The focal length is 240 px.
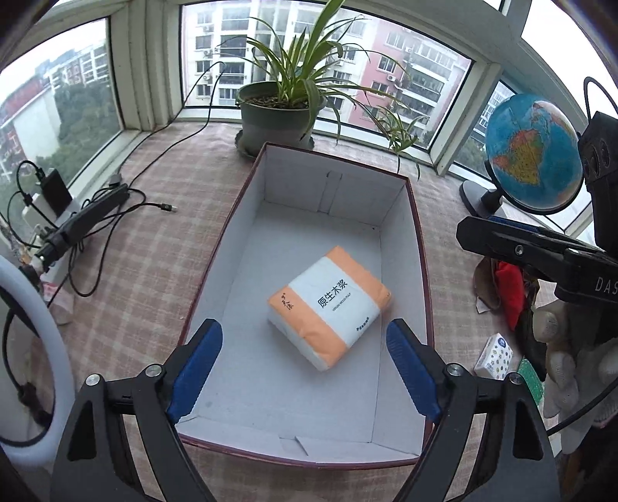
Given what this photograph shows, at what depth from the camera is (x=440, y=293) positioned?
1.002 ft

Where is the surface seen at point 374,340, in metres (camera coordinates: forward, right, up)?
(0.251, 0.079, -0.096)

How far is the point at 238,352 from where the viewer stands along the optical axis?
222 millimetres

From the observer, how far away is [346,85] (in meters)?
0.344

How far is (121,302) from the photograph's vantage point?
0.221m

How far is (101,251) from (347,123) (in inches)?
21.51

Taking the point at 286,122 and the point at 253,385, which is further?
the point at 286,122

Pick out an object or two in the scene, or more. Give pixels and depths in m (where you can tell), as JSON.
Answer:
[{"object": "open box", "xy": [419, 247], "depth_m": 0.213}, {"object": "tissue pack", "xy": [328, 305], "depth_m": 0.219}, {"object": "checked tablecloth", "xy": [155, 270], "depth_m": 0.253}, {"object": "potted plant", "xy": [282, 116], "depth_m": 0.304}, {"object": "small tissue packet", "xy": [494, 357], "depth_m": 0.229}, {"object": "globe", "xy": [531, 155]}]

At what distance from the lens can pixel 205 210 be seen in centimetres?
31.6

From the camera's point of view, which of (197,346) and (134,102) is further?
(134,102)

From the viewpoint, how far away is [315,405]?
20.5 centimetres

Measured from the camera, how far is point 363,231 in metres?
0.338

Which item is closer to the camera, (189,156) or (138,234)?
(138,234)

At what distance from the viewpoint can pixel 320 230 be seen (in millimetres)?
326

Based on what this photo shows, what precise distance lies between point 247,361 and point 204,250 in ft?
0.482

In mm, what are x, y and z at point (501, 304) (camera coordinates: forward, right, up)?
(309, 353, -86)

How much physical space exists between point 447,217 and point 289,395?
41.8cm

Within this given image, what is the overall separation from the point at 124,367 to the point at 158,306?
8.7cm
